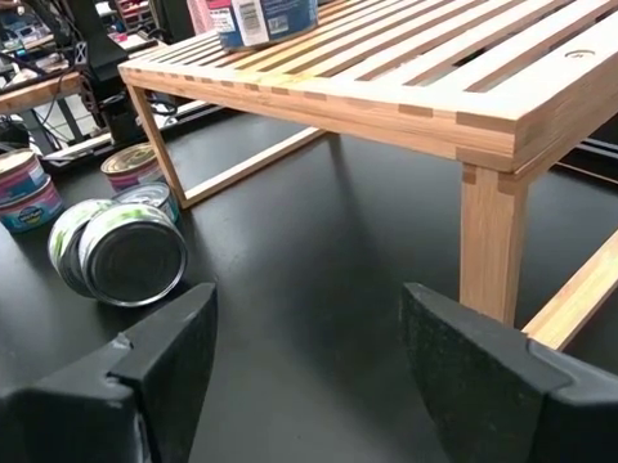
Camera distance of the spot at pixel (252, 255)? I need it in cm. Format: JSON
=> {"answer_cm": 39.0}
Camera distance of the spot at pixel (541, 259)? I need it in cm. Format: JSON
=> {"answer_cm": 32.1}
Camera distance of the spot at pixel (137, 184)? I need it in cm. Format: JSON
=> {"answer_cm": 51.6}
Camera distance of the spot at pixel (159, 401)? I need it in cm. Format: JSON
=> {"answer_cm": 6.3}
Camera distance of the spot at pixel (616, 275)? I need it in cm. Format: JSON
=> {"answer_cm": 28.8}
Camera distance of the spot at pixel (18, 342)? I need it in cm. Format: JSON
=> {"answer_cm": 34.2}
